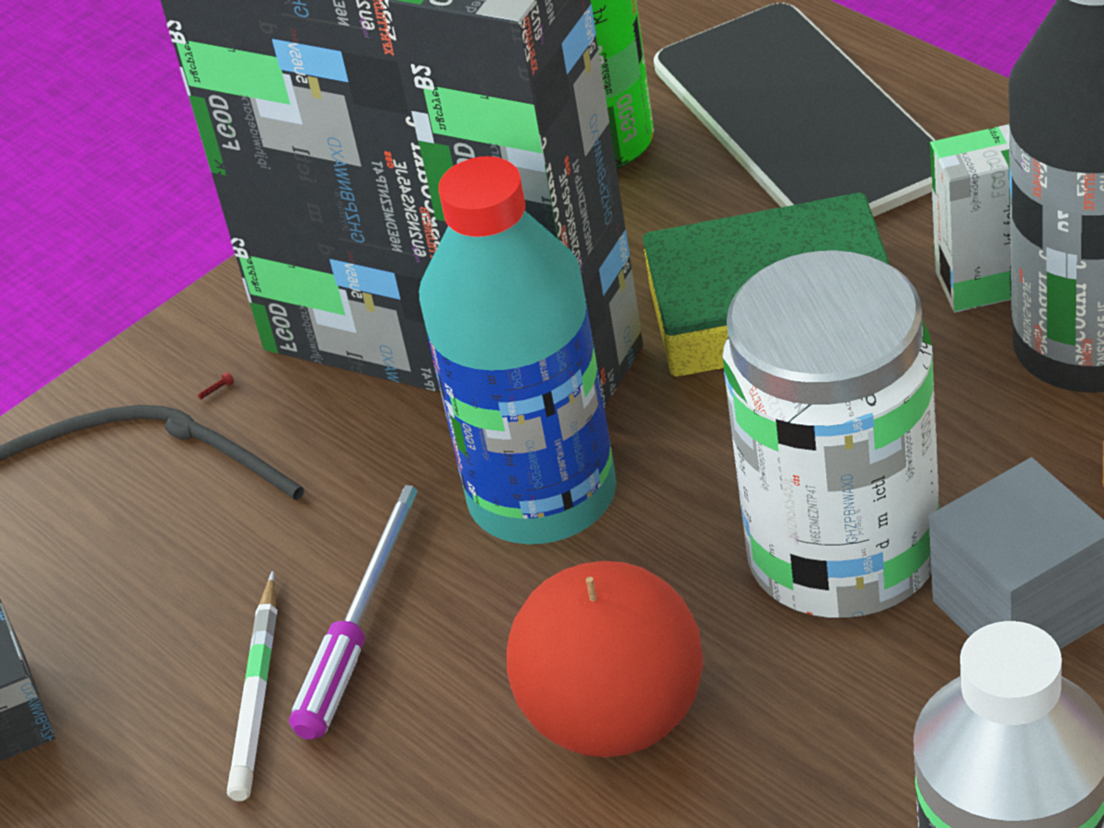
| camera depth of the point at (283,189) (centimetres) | 102.5 |
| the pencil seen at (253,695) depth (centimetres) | 95.4 |
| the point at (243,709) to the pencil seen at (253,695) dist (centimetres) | 0.7 |
